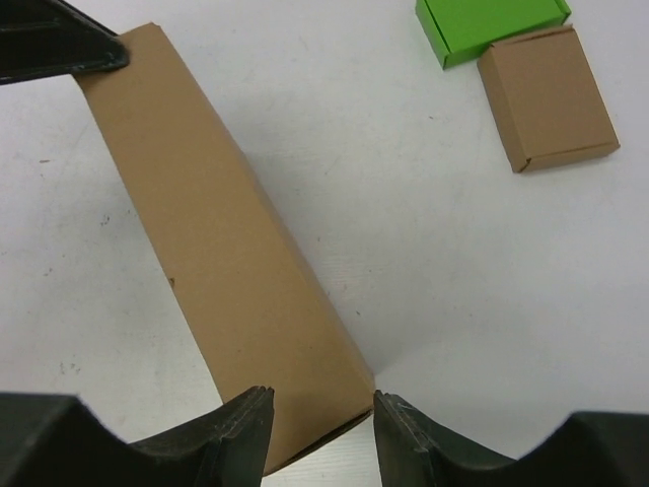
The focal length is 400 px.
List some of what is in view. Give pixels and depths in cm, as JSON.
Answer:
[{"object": "box", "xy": [223, 254], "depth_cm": 19.9}, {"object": "green block", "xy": [492, 25], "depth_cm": 39.0}, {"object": "brown block", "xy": [548, 96], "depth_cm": 36.5}]

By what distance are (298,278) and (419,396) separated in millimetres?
211

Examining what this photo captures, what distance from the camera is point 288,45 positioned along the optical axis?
44.0cm

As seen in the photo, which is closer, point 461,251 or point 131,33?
point 131,33

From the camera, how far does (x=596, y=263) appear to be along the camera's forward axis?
352 millimetres

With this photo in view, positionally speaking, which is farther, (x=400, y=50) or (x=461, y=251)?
(x=400, y=50)

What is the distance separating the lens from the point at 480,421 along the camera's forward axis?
33.4 cm

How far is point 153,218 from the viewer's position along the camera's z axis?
0.667 ft

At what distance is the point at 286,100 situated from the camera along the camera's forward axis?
424mm

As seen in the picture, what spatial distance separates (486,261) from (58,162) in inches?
18.15

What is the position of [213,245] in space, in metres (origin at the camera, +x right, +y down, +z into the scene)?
(-0.054, 0.001, 0.200)

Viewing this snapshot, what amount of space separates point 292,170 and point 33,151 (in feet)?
0.98

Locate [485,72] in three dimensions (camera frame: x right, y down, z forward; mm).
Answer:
(163, -170, 396)

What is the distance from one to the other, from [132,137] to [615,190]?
402 millimetres

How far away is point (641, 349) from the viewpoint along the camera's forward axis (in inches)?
13.09

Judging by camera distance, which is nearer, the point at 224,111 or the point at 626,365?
the point at 626,365

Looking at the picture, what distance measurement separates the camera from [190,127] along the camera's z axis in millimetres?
218

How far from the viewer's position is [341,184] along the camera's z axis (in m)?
0.40
